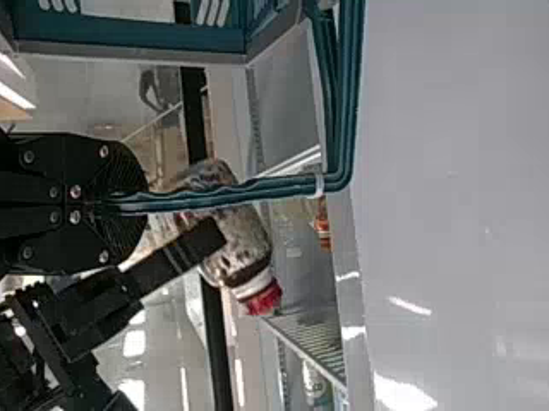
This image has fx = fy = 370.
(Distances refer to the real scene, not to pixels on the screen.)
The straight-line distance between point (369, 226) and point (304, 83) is 45.2 cm.
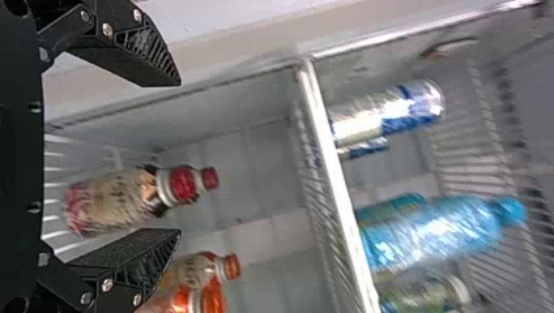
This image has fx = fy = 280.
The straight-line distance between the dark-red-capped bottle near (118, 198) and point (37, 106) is 23.3 cm.
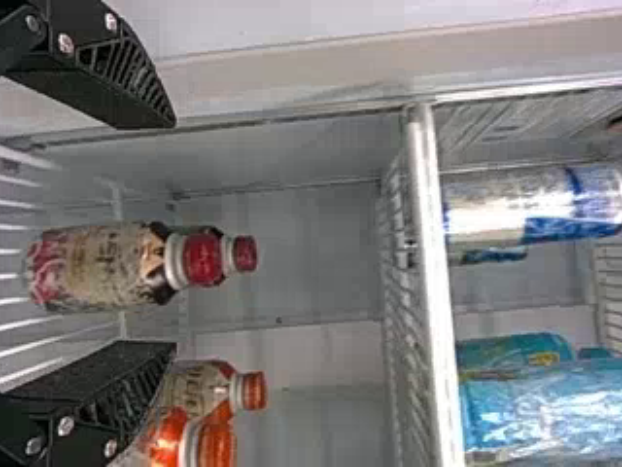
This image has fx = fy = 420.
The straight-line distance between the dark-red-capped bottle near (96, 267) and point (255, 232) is 31.6 cm.
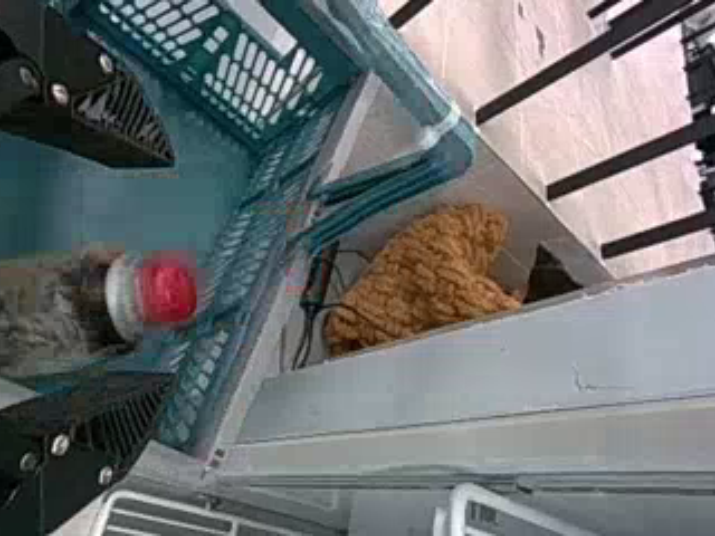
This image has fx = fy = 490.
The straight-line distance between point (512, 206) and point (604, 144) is 67.2 cm.
